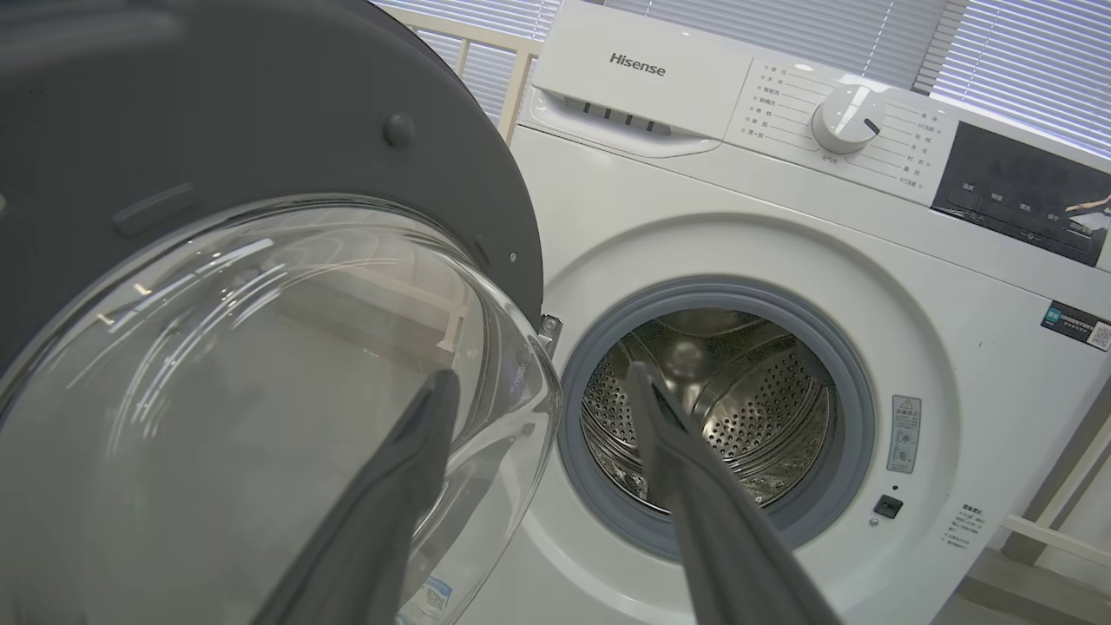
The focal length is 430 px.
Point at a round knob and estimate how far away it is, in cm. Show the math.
Location: (846, 122)
Edges: (826, 97), (869, 140)
Size in pixels = √((869 − 826)² + (140 − 97)²) = 61 px
Actual size ≈ 5.2 cm
Depth = focal length × actual size / size in pixels = 430 × 5.2 / 61 = 36.7 cm
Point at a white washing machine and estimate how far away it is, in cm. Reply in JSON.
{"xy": [765, 187], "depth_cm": 38.6}
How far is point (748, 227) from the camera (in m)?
0.392
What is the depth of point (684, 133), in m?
0.401
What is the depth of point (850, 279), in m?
0.378
